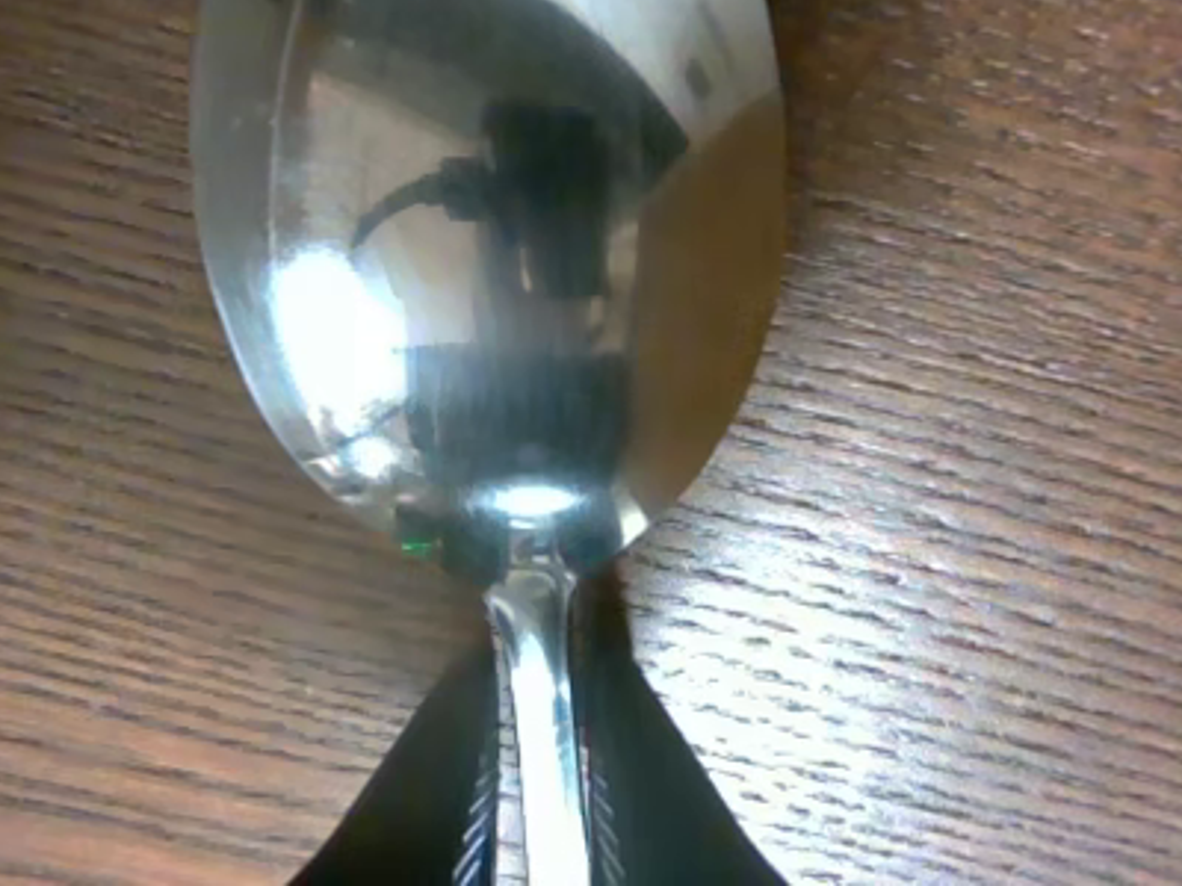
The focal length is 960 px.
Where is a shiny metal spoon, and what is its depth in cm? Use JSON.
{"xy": [489, 149], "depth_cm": 6.9}
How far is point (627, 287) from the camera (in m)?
0.07
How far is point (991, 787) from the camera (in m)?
0.10
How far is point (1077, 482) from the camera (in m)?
0.09
